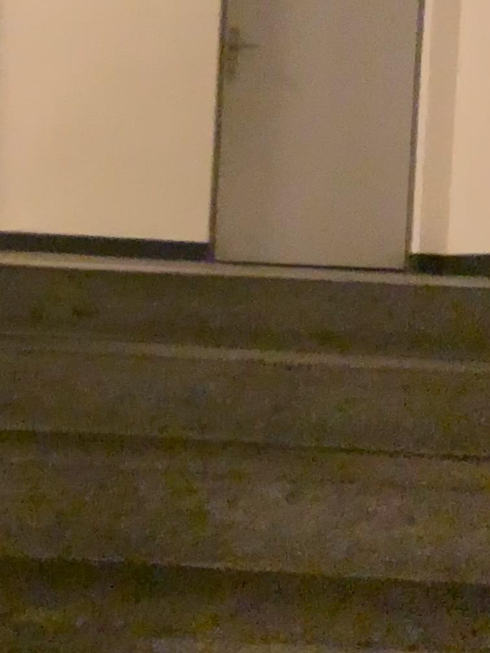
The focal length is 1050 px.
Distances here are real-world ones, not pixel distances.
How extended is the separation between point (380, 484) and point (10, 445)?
0.66m

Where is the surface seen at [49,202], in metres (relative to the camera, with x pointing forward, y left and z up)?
(4.69, 0.89, 0.56)

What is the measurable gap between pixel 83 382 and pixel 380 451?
0.59 meters

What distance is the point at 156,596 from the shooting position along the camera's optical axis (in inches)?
61.6

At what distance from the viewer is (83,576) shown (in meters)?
1.63

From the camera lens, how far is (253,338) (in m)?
2.28

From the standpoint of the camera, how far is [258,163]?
191 inches

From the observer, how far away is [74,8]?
15.2 ft

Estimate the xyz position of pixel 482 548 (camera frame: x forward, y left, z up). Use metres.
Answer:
(1.77, -0.38, -0.36)

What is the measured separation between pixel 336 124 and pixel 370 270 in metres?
2.35

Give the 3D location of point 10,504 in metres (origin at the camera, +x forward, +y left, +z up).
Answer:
(1.73, 0.39, -0.29)

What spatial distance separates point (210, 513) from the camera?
1738 millimetres

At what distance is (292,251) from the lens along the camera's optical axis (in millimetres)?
4867

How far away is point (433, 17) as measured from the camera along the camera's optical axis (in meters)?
4.85

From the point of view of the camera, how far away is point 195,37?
4658 millimetres
